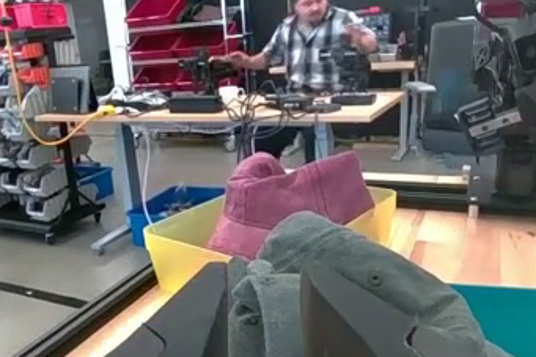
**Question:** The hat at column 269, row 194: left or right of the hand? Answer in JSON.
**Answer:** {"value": "right"}

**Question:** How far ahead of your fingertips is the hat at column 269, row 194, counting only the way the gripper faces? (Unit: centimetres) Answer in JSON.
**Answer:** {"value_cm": 38.6}

